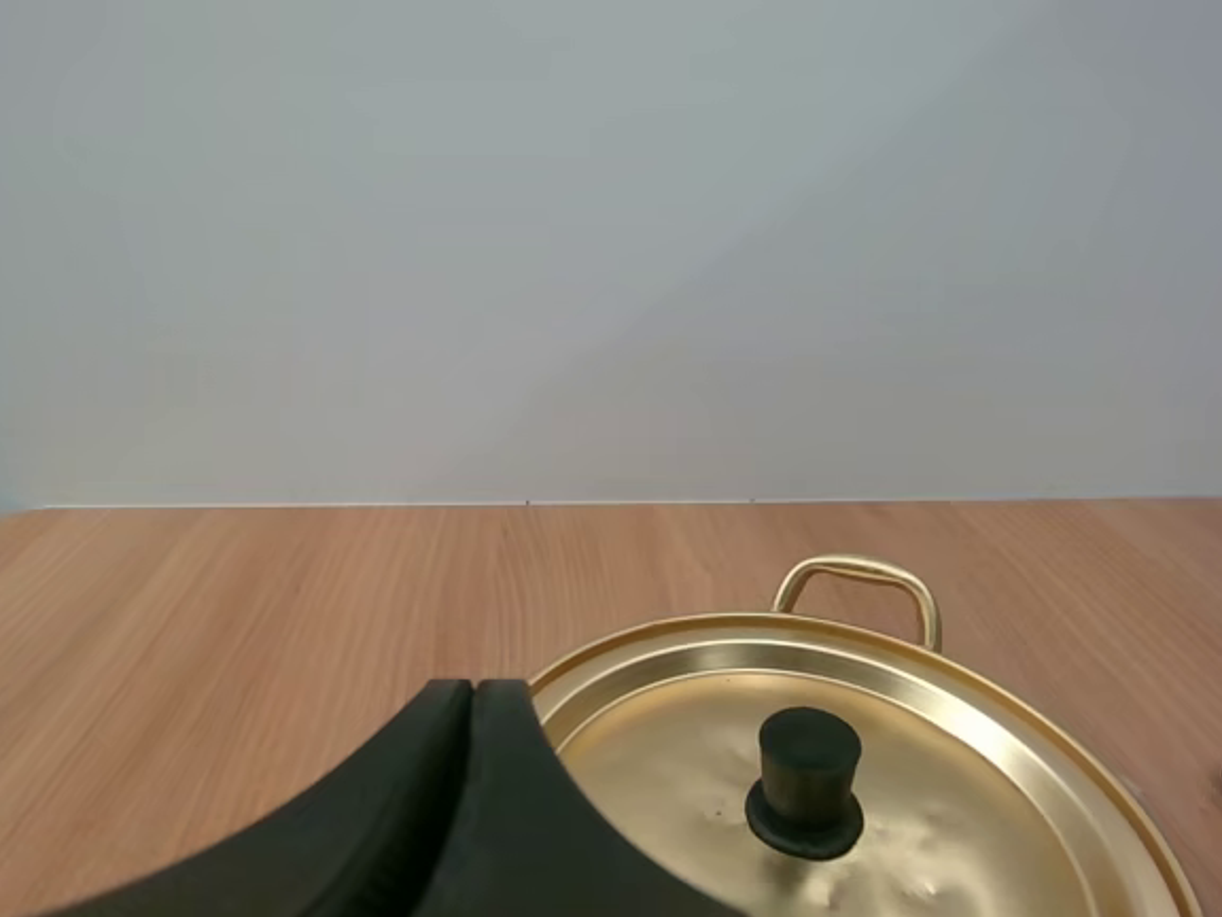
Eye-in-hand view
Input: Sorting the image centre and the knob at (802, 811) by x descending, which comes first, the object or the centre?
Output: the object
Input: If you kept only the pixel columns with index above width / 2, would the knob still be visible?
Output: yes
